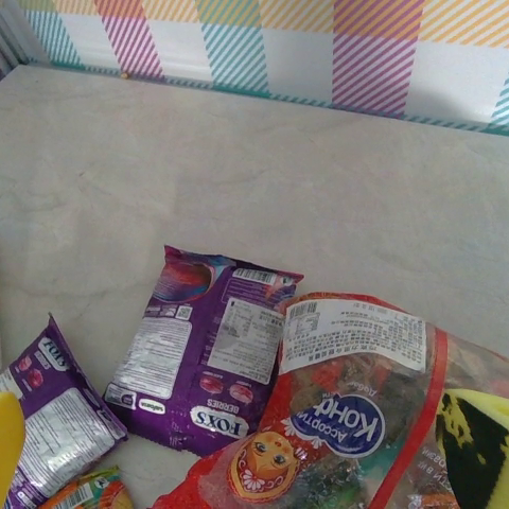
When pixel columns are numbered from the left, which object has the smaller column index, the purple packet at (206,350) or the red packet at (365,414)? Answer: The purple packet.
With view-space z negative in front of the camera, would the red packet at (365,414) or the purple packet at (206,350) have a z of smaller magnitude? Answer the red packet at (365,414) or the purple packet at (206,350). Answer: The red packet.
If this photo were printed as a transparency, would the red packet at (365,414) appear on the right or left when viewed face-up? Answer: Right.
